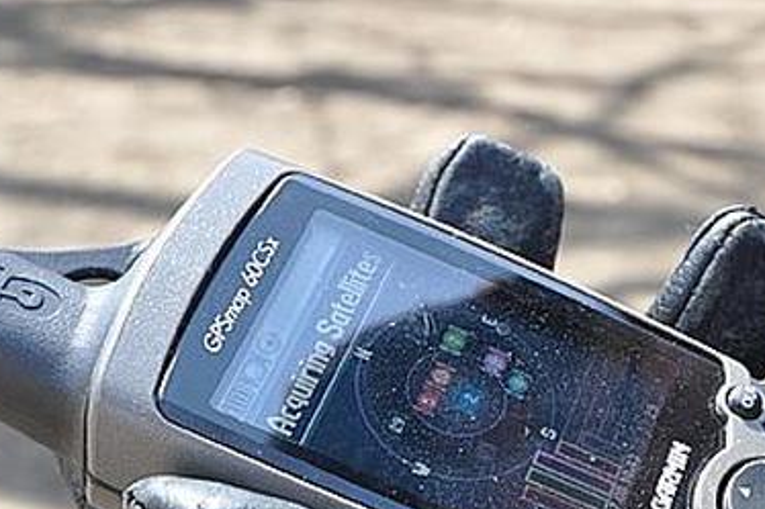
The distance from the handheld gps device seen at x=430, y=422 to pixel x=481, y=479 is 0.011m.
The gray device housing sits 0.403m from the camera.
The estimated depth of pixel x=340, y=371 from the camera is 0.422m.
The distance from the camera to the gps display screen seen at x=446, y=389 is 0.422m.
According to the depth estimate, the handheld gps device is 0.419m from the camera.
